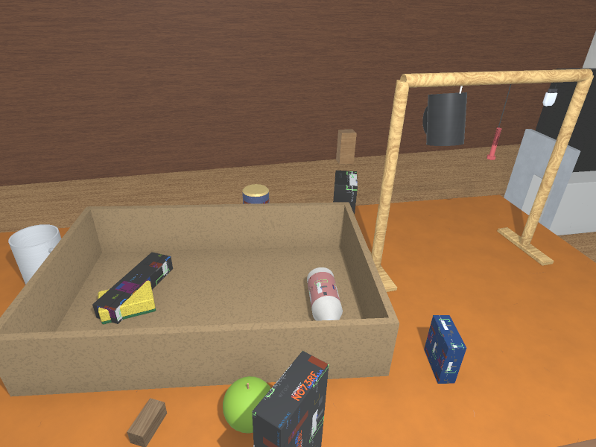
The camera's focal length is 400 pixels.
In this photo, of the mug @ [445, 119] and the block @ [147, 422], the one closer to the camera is the block.
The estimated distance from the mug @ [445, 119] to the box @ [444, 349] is 0.424 metres.
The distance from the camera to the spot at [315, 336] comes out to 0.612 metres.
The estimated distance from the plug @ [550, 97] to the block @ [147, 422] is 0.927 metres.
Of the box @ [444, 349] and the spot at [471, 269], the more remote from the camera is the spot at [471, 269].
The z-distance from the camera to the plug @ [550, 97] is 0.807 metres.
